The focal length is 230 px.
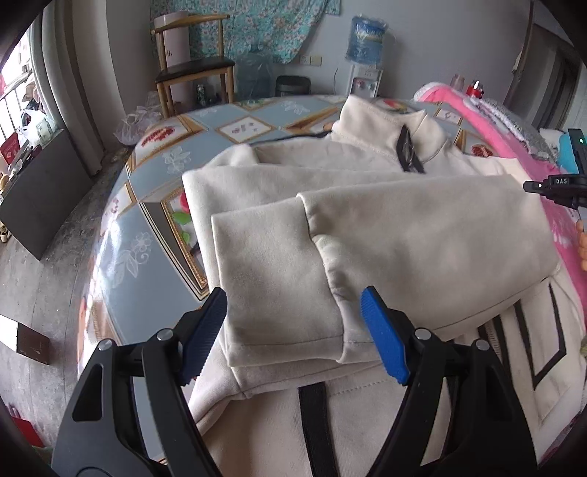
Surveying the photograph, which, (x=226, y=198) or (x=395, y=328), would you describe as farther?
(x=226, y=198)

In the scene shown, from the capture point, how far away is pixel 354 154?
0.248 meters

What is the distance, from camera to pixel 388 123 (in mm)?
245

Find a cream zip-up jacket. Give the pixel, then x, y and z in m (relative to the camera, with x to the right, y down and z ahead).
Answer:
(367, 220), at (0.058, -0.010, 0.173)

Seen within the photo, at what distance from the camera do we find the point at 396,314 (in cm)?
8.5

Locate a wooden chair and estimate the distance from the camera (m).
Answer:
(194,70), 0.805 m

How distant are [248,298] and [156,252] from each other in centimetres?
10.2

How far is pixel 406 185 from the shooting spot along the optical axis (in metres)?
0.200

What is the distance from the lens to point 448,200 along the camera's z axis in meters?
0.198

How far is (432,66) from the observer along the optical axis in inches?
51.77

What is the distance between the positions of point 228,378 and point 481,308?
0.195 meters

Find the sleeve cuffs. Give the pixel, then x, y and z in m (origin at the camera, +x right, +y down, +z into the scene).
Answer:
[286,286], at (-0.005, 0.032, 0.134)

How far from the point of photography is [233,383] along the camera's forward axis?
0.098 m

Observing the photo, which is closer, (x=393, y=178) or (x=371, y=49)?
(x=393, y=178)

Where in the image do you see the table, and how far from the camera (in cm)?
[165, 239], 17.6 cm

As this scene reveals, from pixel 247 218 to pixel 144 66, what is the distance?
1.635 m

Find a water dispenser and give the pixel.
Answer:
(367,48)

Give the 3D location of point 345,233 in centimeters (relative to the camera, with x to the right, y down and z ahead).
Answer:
(3.8, 0.0, 16.3)

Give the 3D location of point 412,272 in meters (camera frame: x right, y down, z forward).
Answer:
(0.088, 0.029, 0.152)

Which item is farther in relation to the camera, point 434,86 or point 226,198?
point 434,86

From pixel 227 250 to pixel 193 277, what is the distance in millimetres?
43

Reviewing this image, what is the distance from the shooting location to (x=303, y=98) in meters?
0.371
